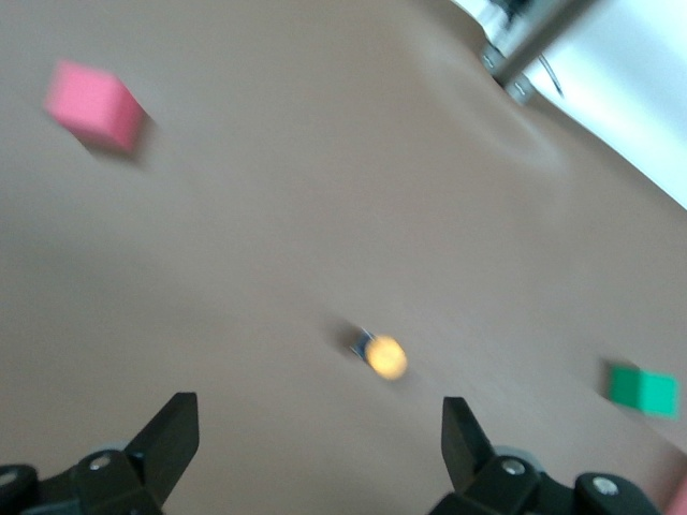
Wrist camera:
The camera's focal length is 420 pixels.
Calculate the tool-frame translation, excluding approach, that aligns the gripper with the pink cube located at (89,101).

Go 26.5 cm left and 20.9 cm up.

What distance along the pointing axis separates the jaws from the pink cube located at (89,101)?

Around 29.4 cm to go.

